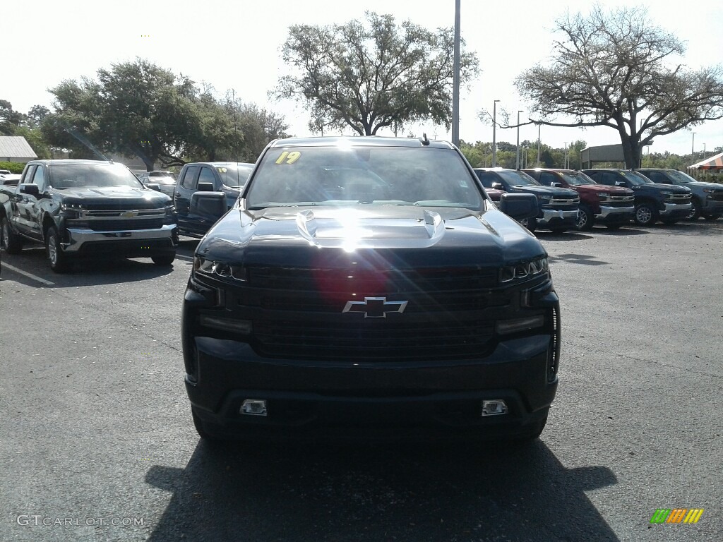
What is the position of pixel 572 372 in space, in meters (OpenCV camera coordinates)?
(1.69, 0.82, 5.54)

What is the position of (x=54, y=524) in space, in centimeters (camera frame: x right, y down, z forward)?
(-138, 114, 310)

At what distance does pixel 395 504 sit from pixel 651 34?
109 feet

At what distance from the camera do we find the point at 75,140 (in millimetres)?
49594

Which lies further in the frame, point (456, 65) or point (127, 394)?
point (456, 65)

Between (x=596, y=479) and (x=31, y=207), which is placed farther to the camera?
(x=31, y=207)

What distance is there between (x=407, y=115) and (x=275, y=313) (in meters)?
39.5

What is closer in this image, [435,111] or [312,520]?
[312,520]

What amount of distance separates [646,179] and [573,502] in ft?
71.6

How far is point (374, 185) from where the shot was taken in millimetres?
4613

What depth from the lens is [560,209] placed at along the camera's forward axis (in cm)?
1841

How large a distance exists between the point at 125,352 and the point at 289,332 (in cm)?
351

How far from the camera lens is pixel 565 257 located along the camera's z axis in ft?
45.4

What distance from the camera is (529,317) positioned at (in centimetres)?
325

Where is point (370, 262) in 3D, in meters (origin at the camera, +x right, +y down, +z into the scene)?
(0.04, -0.04, 3.11)

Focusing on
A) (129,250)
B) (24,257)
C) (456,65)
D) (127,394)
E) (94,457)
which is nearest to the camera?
(94,457)

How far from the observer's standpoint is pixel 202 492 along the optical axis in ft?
11.1

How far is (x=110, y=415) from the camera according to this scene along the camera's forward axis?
4.54 m

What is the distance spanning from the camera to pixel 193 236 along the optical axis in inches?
564

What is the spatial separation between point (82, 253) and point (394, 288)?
9071 millimetres

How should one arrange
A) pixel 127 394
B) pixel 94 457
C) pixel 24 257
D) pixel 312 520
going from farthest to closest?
pixel 24 257 → pixel 127 394 → pixel 94 457 → pixel 312 520

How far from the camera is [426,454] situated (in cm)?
389

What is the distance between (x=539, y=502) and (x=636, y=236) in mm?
17156
